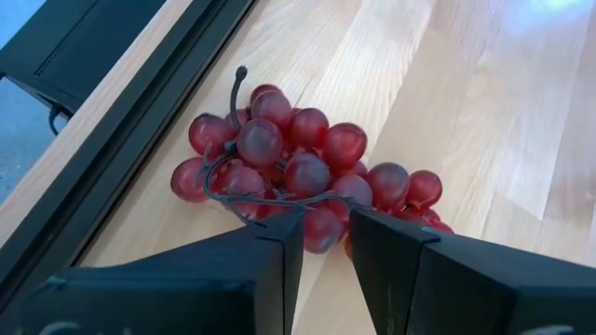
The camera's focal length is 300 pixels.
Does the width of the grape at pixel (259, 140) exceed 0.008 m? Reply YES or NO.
YES
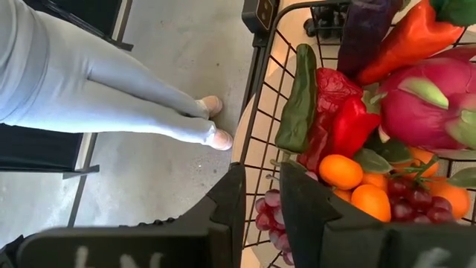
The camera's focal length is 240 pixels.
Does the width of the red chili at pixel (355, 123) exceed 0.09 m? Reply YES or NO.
NO
